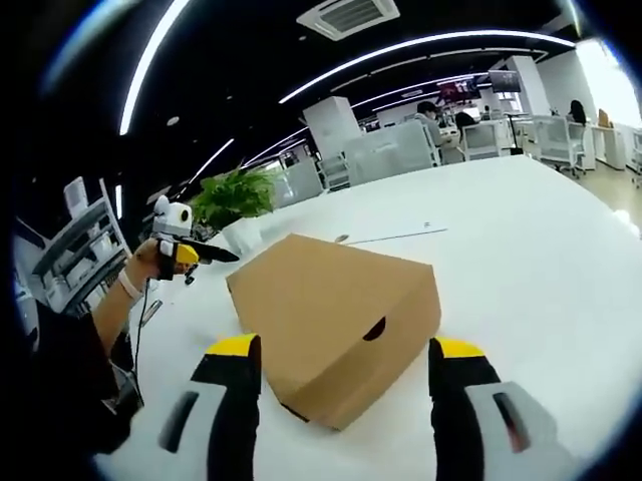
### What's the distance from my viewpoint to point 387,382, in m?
The depth is 0.16 metres.

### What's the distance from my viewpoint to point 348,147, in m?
The depth is 1.10 metres.

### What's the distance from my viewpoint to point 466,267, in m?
The depth is 0.27 metres.

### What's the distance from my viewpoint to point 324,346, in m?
The depth is 0.13 metres.

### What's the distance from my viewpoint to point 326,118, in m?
The depth is 4.71 metres.

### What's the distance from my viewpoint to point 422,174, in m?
The depth is 0.81 metres.

